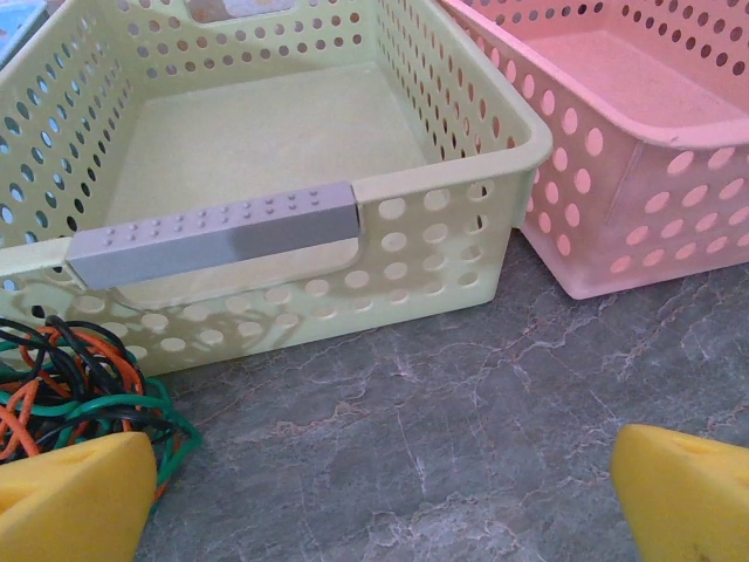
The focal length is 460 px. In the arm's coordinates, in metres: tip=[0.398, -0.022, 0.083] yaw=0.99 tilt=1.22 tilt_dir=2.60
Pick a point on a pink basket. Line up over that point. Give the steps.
Pink basket: at (620, 176)
Going straight down, the gripper lands at: (401, 539)
Error right in the image ≈ 0.076 m
Error up in the image ≈ 0.081 m
Image right, in the arm's axes = (cos(yaw), sin(yaw)) = (cos(0.99), sin(0.99)) = (0.549, 0.836)
Image up, in the arm's axes = (-sin(yaw), cos(yaw)) = (-0.836, 0.549)
Move = error right × image right + error up × image up = 0.076 × (0.549, 0.836) + 0.081 × (-0.836, 0.549) = (-0.026, 0.108) m
Target = tip + move = (0.398, -0.022) + (-0.026, 0.108) = (0.372, 0.086) m
Distance to move = √((-0.026)² + 0.108²) = 0.111 m
Lined up already (within 0.02 m)? 0.111 ≥ 0.02, so no
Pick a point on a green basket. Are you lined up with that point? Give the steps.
Green basket: at (445, 176)
Going straight down, the gripper lands at: (401, 539)
Error right in the image ≈ 0.020 m
Error up in the image ≈ 0.073 m
Image right, in the arm's axes = (cos(yaw), sin(yaw)) = (cos(0.99), sin(0.99)) = (0.549, 0.836)
Image up, in the arm's axes = (-sin(yaw), cos(yaw)) = (-0.836, 0.549)
Move = error right × image right + error up × image up = 0.020 × (0.549, 0.836) + 0.073 × (-0.836, 0.549) = (-0.050, 0.057) m
Target = tip + move = (0.398, -0.022) + (-0.050, 0.057) = (0.348, 0.035) m
Distance to move = √((-0.050)² + 0.057²) = 0.076 m
Lined up (within 0.02 m)? 0.076 ≥ 0.02, so no
